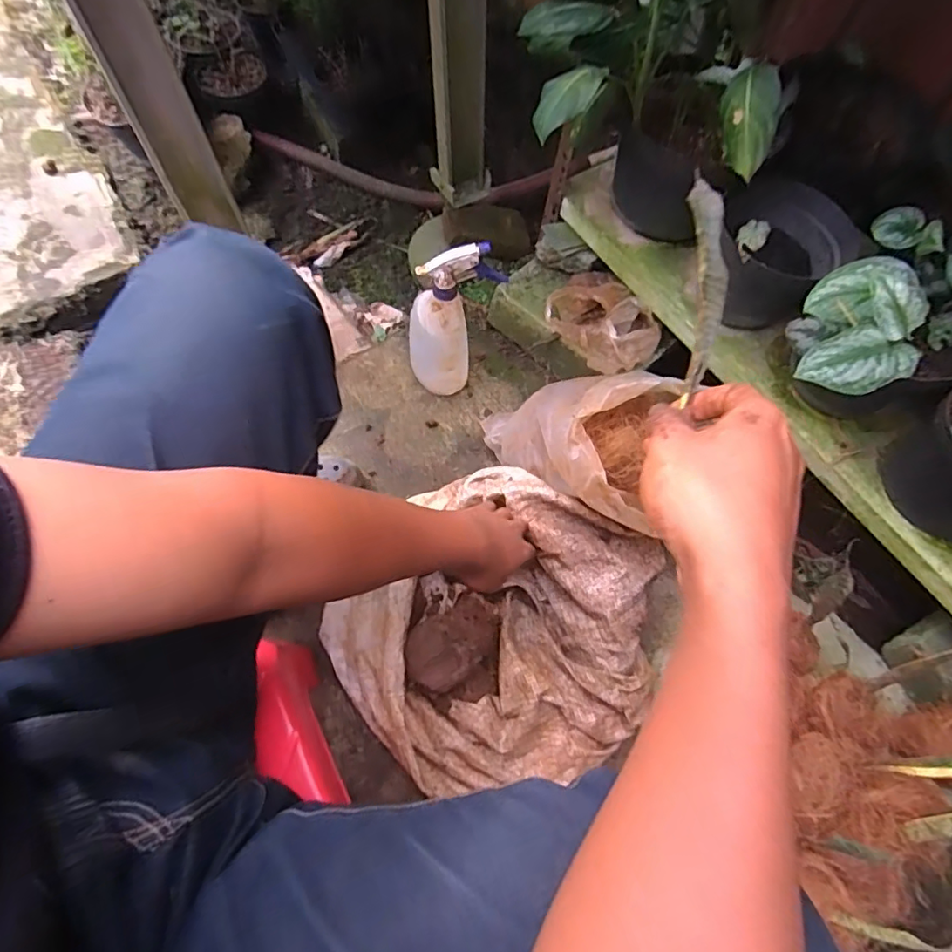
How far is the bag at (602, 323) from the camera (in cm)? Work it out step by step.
Opposite edges: (566, 283), (645, 367)
Actual span ~ 17.4 cm
Apparent span = sqrt((645 - 566)**2 + (367 - 283)**2) = 115 px
Focal length ~ 550 px
Depth = focal length * actual span / apparent span = 550 * 17.4 / 115 = 83.2 cm
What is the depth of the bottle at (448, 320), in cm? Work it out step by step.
Opposite edges: (461, 245), (435, 395)
Actual span ~ 21.4 cm
Apparent span = sqrt((461 - 435)**2 + (395 - 245)**2) = 152 px
Depth = focal length * actual span / apparent span = 550 * 21.4 / 152 = 77.4 cm
